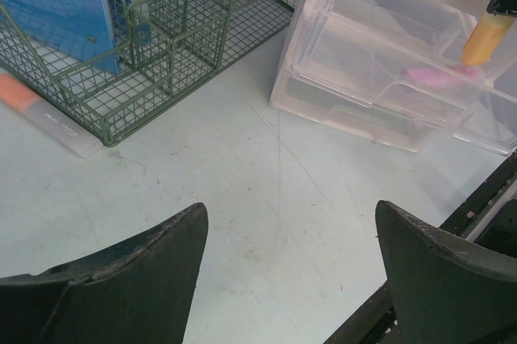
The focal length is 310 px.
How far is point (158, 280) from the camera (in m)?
0.096
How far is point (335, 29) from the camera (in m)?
0.222
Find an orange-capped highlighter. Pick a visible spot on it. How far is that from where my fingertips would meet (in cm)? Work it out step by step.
Where the fingertips would meet: pixel (290, 209), depth: about 14.9 cm
Orange-capped highlighter: pixel (6, 88), depth: about 29.5 cm
Ahead = object depth - fingertip depth = 29.5 - 14.9 = 14.6 cm
Right of the fingertips: about -27.5 cm
Down from the fingertips: about -9.9 cm
Total distance = sqrt(ahead^2 + right^2 + down^2) = sqrt(14.6^2 + (-27.5)^2 + (-9.9)^2) = 32.7 cm
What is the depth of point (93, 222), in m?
0.276
